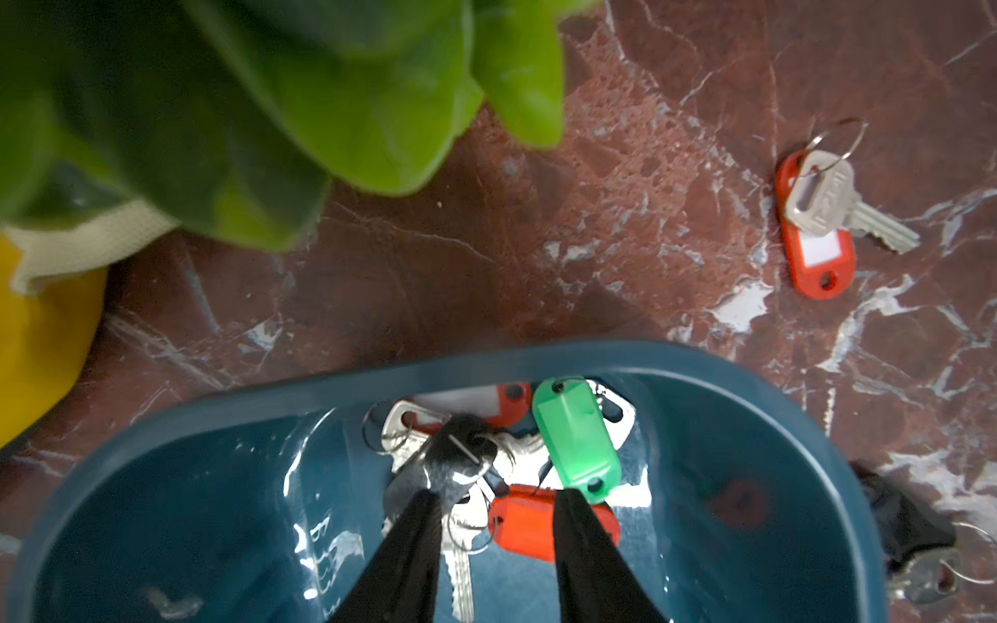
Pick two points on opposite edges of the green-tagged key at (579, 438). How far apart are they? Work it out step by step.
True span ≈ 2.1 cm
Edges: (549, 451), (606, 428)
Apparent span = √((606 - 549)² + (451 - 428)²) = 61 px
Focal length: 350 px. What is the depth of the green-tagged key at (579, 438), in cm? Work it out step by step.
Depth = focal length × true span / apparent span = 350 × 2.1 / 61 = 12.0 cm
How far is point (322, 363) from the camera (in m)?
0.127
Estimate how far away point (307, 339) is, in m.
0.126
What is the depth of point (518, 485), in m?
0.127
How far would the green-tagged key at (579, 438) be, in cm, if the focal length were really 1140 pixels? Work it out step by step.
Depth = focal length × true span / apparent span = 1140 × 2.1 / 61 = 39.2 cm
